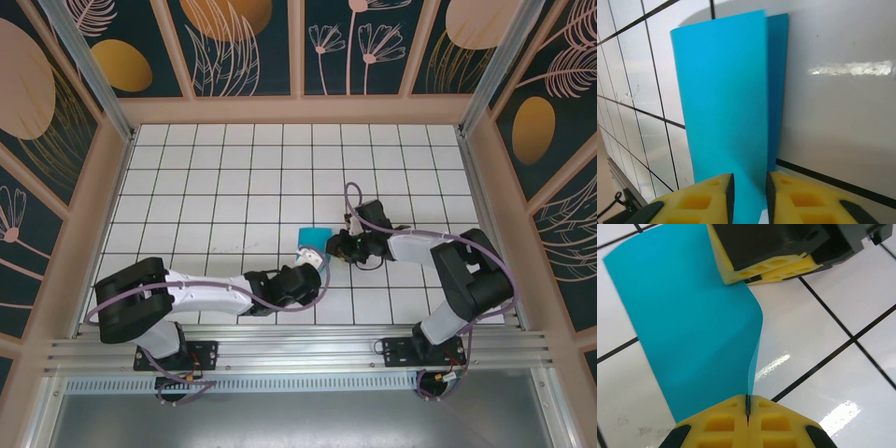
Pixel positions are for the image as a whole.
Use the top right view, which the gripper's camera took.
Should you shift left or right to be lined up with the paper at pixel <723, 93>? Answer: The paper at pixel <723, 93>? left.
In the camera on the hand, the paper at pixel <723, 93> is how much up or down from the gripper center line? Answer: Around 1.4 inches up, I think.
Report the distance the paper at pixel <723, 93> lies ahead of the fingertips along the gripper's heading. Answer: Around 1.3 inches forward.
